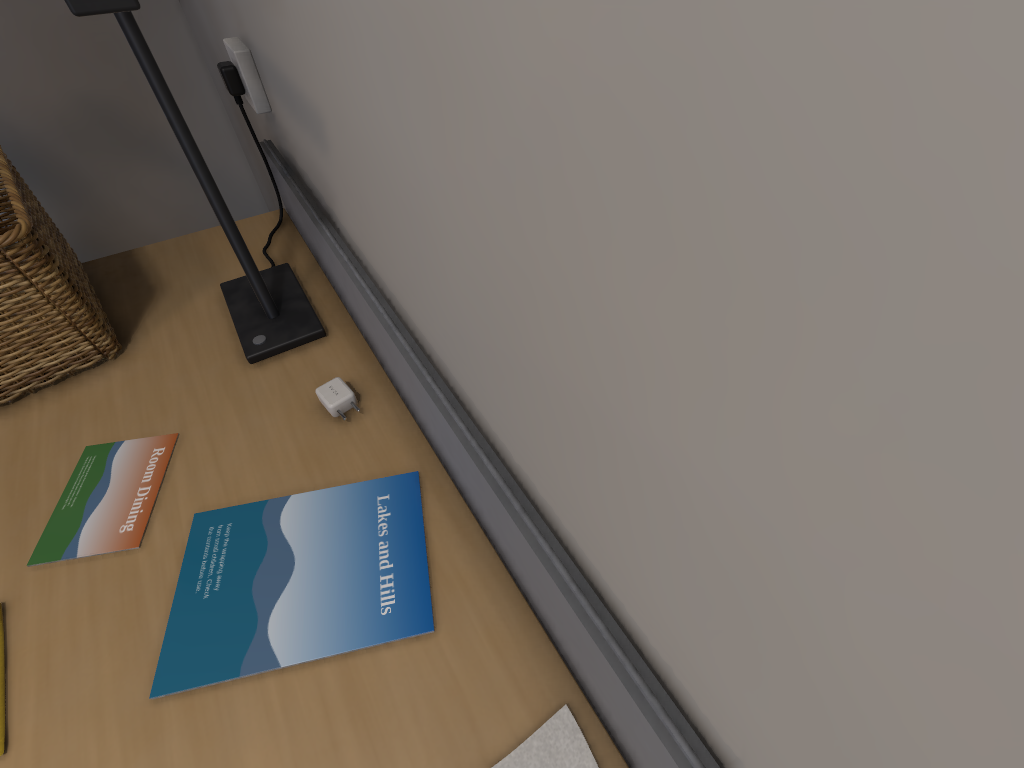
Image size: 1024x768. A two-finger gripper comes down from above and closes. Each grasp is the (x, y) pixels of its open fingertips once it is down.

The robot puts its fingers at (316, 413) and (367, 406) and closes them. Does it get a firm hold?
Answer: Yes

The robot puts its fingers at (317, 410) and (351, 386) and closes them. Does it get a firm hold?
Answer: Yes

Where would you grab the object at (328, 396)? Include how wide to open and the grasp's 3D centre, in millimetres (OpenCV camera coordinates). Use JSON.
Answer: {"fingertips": [[321, 417], [360, 392]], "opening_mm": 58, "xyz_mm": [-218, 27, 593]}

